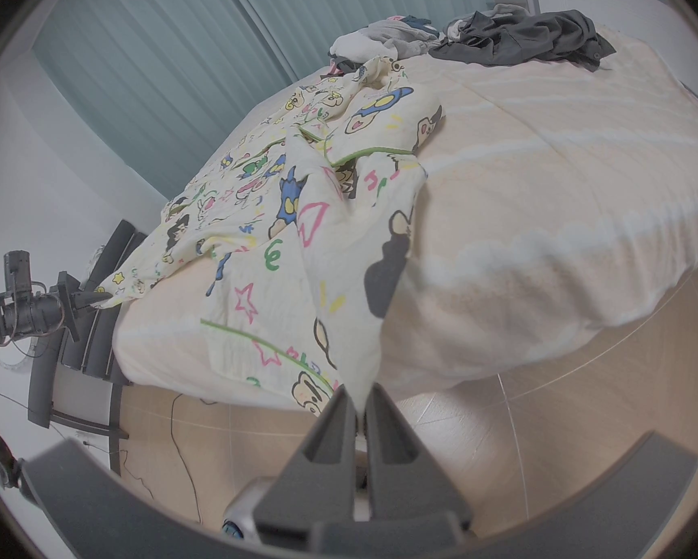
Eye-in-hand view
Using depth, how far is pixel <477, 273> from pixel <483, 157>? approx 8.2 centimetres
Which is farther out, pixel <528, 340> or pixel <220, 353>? Probably pixel <220, 353>.
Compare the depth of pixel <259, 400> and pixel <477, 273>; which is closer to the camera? It looks like pixel <477, 273> is nearer.
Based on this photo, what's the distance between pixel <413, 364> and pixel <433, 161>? Around 13.0 centimetres, point to point.
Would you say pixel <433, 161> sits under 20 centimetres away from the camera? Yep
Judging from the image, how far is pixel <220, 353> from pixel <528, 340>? Estimated: 20.7 centimetres.
